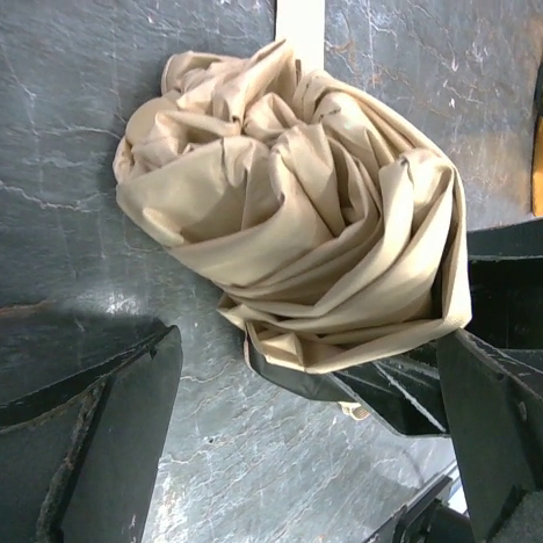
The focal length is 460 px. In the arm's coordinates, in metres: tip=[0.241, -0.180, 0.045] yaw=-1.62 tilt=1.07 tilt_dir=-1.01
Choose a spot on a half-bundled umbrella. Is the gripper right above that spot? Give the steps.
Half-bundled umbrella: pixel (295, 219)
Where the gripper would land: (308, 339)
Offset right in the image: about -0.025 m
Offset up in the image: about 0.046 m
Image right, in the arm's axes = (cos(yaw), sin(yaw)) = (cos(-1.62), sin(-1.62)) = (-0.049, -0.999)
Image up, in the arm's axes = (-sin(yaw), cos(yaw)) = (0.999, -0.049)
Move = offset right * image right + offset up * image up = -0.025 * (-0.049, -0.999) + 0.046 * (0.999, -0.049) = (0.047, 0.023) m
Goal = tip + move = (0.241, -0.180) + (0.047, 0.023) = (0.288, -0.157) m
Distance to move = sqrt(0.047^2 + 0.023^2) = 0.052 m
Lined up (within 0.02 m)? 0.052 >= 0.02, so no
